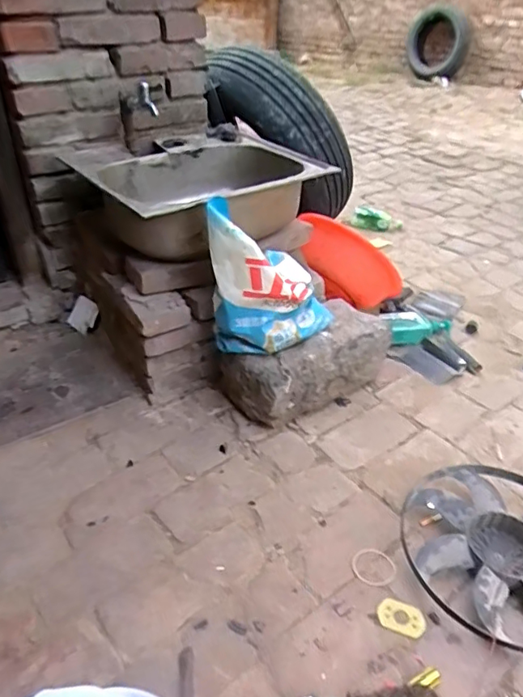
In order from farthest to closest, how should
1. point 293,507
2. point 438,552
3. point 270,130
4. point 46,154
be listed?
point 270,130 → point 46,154 → point 293,507 → point 438,552

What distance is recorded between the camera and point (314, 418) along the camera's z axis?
123.6 centimetres

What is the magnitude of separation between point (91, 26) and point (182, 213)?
0.471 m

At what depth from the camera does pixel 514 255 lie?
1.960 meters

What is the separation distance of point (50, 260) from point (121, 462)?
0.618 metres

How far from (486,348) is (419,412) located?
1.280ft

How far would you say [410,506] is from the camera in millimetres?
995

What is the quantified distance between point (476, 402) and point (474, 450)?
18.4 cm

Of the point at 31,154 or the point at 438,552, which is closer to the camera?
the point at 438,552

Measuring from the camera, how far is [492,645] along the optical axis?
2.673ft

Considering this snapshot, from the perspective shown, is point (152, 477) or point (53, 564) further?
point (152, 477)

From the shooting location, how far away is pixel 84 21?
3.719ft

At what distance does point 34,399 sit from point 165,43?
88.4 centimetres

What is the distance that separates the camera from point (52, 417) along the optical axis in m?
1.213

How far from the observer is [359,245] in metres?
1.430

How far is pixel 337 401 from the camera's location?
4.224 feet

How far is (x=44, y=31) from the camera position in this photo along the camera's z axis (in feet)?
3.725

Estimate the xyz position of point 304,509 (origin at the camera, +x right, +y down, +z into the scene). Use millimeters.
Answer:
(83, 312, 1033)

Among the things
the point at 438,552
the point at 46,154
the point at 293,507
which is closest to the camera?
the point at 438,552

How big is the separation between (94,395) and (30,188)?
53.7 centimetres

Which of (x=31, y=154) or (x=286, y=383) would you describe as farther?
(x=31, y=154)

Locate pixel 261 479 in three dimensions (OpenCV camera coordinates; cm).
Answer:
(0.1, 26.8, 109.0)

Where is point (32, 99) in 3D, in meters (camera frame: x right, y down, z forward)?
(-0.511, -0.558, 1.188)
